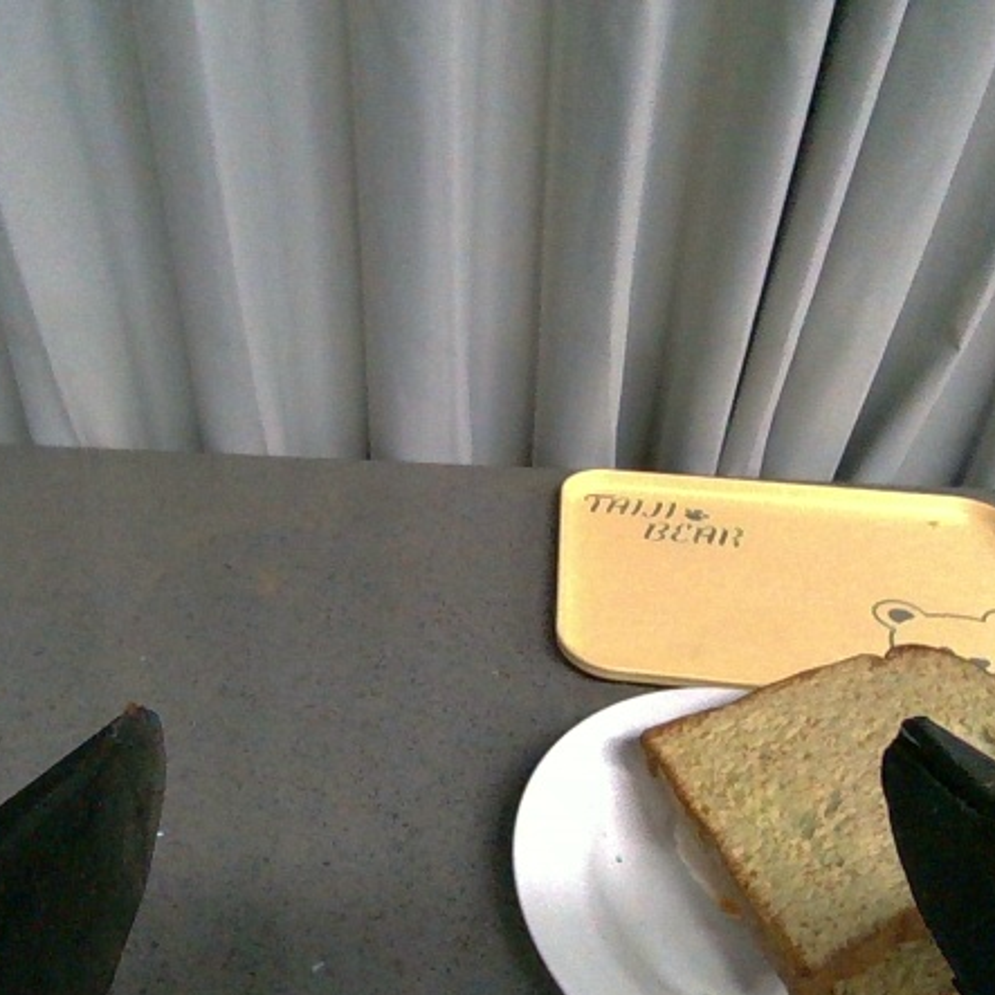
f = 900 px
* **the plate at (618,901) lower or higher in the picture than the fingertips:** Lower.
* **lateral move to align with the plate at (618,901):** Right 6 cm.
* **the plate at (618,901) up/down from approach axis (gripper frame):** Down 23 cm.
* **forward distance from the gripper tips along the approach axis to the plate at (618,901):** 16 cm.
